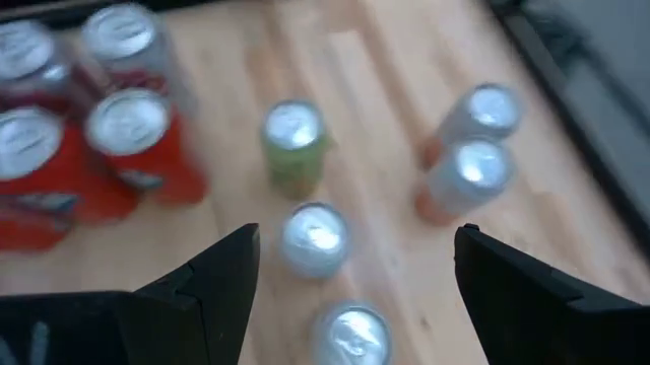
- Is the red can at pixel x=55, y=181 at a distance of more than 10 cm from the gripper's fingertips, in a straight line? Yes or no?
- Yes.
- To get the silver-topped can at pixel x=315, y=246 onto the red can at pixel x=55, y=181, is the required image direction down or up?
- Up.
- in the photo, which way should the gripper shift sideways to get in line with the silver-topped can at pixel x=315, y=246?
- Left.
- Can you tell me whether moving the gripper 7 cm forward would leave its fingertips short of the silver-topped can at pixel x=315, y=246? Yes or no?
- Yes.
